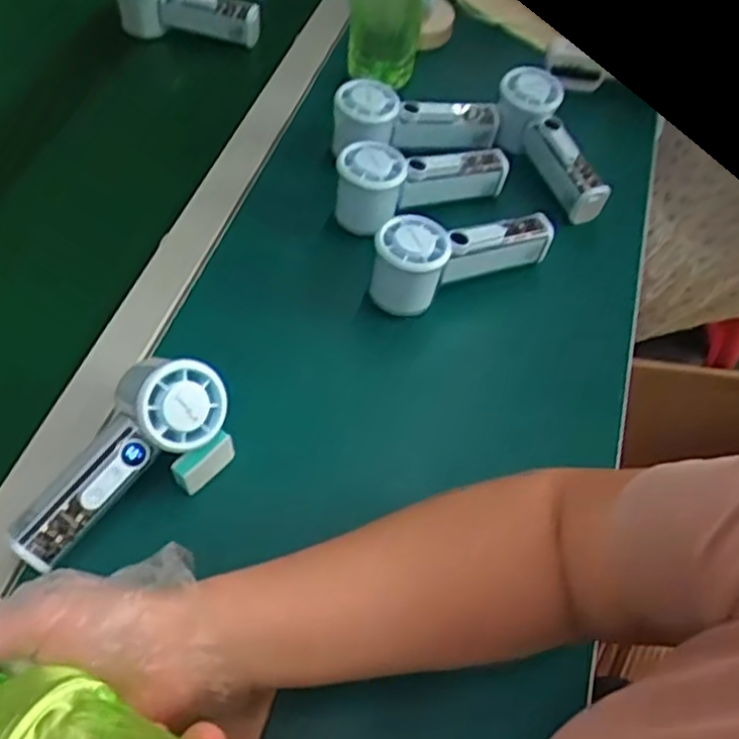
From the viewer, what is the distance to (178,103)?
94.4 centimetres

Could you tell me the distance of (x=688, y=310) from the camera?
971 mm

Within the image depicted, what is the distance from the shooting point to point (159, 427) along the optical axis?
1.479 feet

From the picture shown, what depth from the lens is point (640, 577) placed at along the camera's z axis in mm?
329

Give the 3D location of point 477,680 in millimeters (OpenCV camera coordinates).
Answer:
(65, 189, 449)

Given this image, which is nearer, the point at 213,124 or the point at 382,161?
the point at 382,161

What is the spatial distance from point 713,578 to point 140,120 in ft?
3.00

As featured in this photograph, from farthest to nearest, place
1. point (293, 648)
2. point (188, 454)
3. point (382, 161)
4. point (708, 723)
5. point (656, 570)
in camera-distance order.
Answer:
point (382, 161) > point (188, 454) > point (293, 648) > point (656, 570) > point (708, 723)

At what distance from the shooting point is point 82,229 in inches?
47.03

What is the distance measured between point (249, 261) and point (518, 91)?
0.30 metres

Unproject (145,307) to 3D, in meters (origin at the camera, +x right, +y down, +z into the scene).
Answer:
(-0.322, -0.089, 1.066)

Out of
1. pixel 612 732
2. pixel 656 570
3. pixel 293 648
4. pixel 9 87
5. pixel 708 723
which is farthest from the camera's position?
pixel 9 87

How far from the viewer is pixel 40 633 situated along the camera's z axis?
33.0 centimetres

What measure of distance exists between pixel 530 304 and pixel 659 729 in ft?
1.32

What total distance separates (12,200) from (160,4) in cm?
50.7

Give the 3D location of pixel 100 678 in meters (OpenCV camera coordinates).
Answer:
(-0.122, 0.140, 0.336)

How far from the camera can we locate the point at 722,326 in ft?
3.50

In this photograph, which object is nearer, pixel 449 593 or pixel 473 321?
pixel 449 593

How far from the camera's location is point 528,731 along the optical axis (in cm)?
45.0

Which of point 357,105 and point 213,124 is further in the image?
point 213,124

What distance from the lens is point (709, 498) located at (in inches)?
12.53

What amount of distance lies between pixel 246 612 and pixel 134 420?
155 mm

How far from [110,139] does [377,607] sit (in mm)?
859
